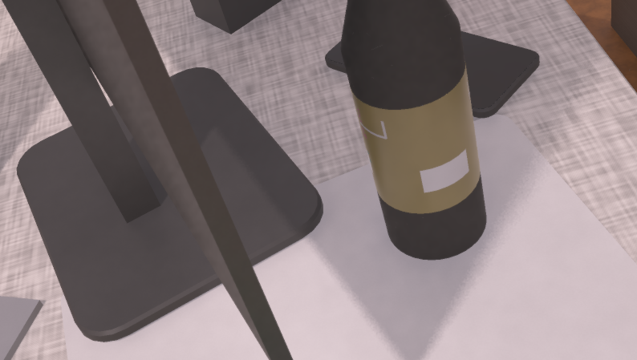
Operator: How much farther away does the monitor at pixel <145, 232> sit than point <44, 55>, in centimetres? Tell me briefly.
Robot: About 8.0 centimetres further away.
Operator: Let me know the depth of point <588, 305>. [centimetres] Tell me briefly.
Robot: It's roughly 45.1 centimetres from the lens.
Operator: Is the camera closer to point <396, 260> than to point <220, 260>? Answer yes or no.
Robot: no
